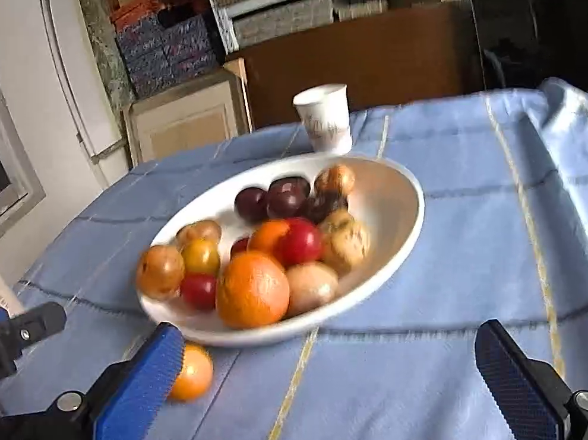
> Does the orange fruit at column 254, row 284 miss out on being the less distant of it and the dark round fruit at column 250, row 199 from the lens?
[A] no
[B] yes
A
> If the two objects were actually the same size, which would look smaller in the image, the dark round fruit at column 250, row 199 or the orange fruit at column 254, row 284?
[A] the dark round fruit
[B] the orange fruit
A
